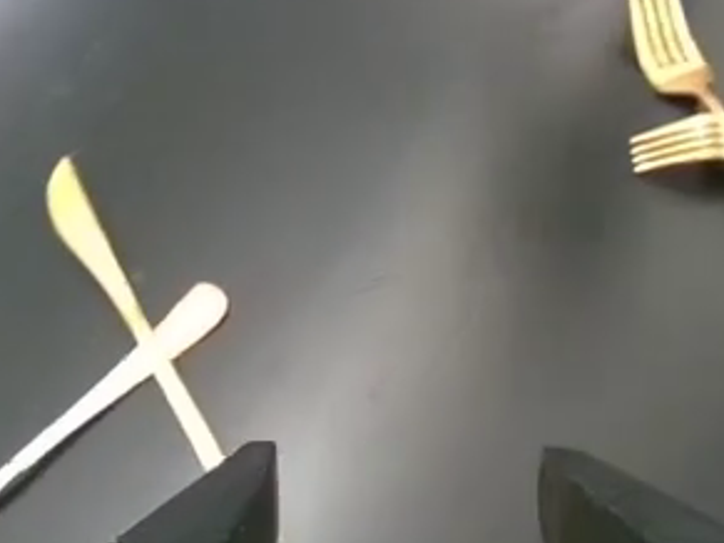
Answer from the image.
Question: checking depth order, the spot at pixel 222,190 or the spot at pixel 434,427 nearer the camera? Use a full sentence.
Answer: Looking at the spot at pixel 222,190 and the spot at pixel 434,427, the camera sits closer to the spot at pixel 434,427.

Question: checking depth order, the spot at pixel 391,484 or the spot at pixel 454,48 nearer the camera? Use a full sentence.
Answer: Looking at the spot at pixel 391,484 and the spot at pixel 454,48, the camera sits closer to the spot at pixel 391,484.

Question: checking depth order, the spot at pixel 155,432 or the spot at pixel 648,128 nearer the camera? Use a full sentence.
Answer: Looking at the spot at pixel 155,432 and the spot at pixel 648,128, the camera sits closer to the spot at pixel 155,432.

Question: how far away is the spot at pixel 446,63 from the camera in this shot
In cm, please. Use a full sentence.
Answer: The distance between the lens and the spot at pixel 446,63 is 38.4cm.

